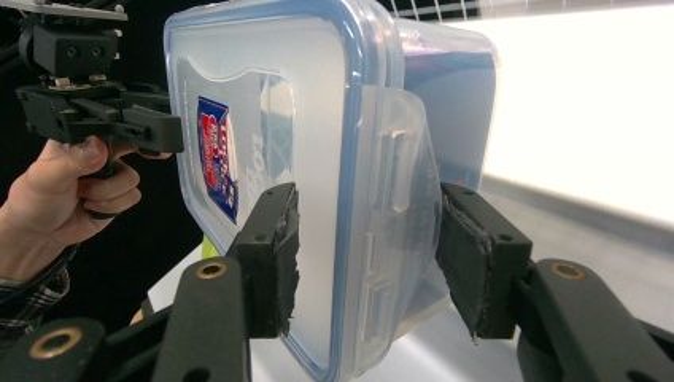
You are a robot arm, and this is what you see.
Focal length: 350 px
- Is the separation between point x=391, y=115 and the camera under 4cm? Answer yes or no.
- No.
- If I'm looking through this camera, how far away is point x=588, y=67?
- ~47.1cm.
- What's the 3D distance point x=517, y=129 to point x=371, y=144?
- ~44.5cm.
- What's the camera depth reading for point x=204, y=110?
- ~20.5cm.
